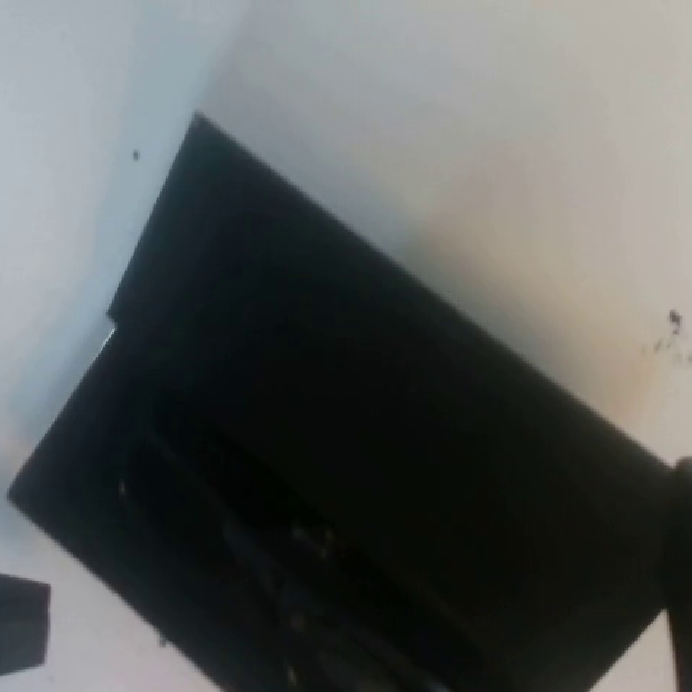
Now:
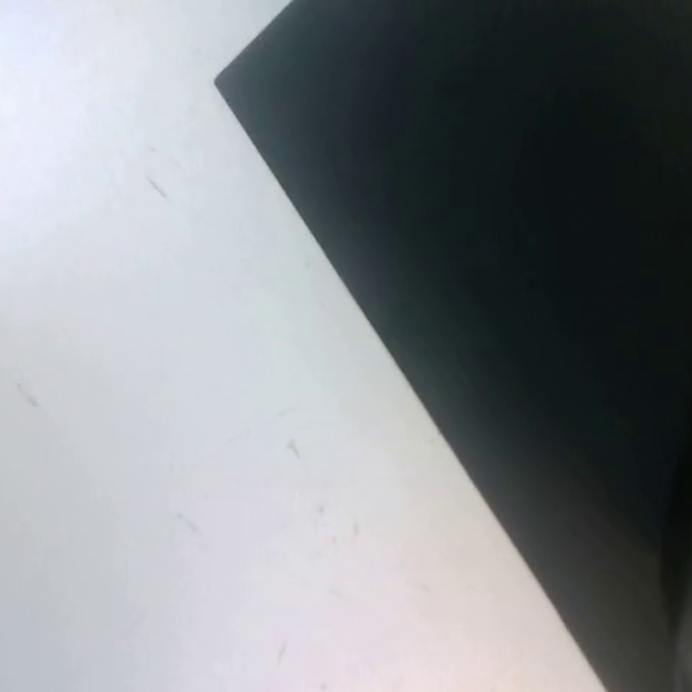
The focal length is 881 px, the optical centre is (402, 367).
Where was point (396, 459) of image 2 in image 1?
[130, 666]
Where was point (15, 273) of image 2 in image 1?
out of view
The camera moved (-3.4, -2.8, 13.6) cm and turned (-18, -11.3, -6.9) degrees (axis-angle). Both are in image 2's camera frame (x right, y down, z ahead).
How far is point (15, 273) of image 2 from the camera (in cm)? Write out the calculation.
Match in image 1: out of view, so can't triangulate
Depth ≈ 24.5 cm
